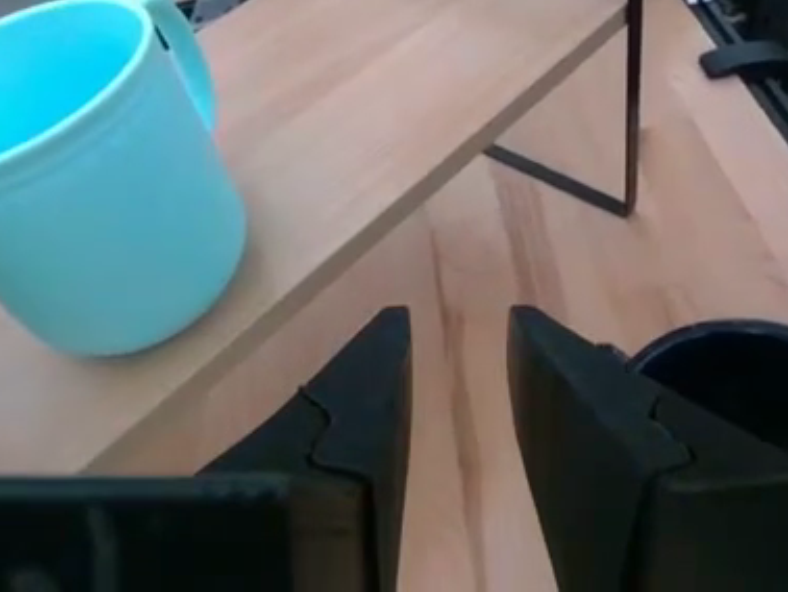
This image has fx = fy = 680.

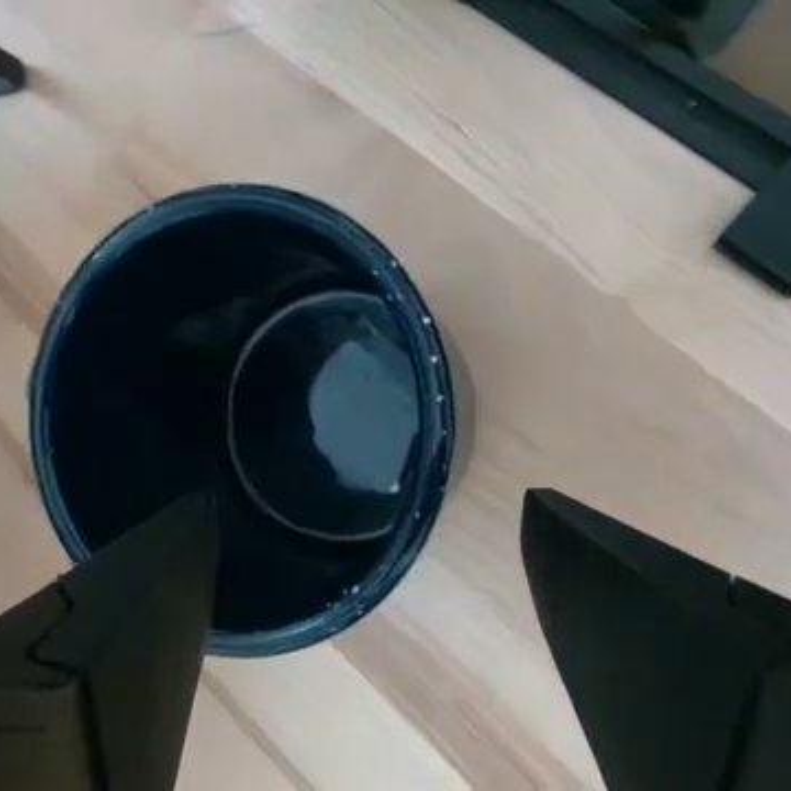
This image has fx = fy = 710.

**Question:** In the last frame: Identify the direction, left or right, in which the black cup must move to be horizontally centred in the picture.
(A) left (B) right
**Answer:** B

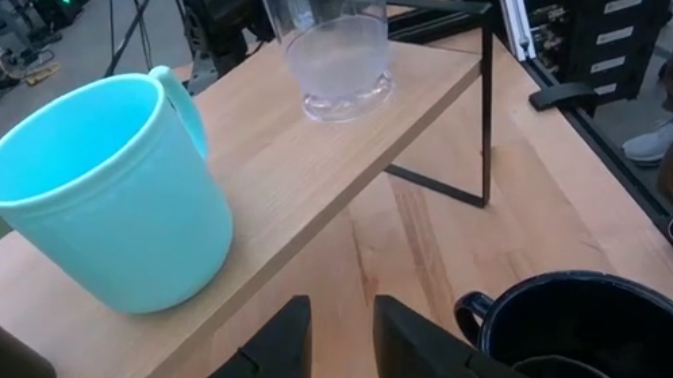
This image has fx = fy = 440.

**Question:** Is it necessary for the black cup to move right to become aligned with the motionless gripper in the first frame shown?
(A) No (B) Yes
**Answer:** A

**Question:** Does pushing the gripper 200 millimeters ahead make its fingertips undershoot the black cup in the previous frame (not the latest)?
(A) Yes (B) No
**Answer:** B

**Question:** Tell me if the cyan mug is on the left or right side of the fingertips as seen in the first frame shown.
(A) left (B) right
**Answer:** A

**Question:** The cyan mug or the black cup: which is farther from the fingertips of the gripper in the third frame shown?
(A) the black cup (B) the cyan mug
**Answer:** A

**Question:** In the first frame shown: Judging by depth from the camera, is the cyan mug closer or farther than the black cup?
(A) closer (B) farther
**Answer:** A

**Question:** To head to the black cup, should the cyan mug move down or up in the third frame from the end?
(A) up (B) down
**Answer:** B

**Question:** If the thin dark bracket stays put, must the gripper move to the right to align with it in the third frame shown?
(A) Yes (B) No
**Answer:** A

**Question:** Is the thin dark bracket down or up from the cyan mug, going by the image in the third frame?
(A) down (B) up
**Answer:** B

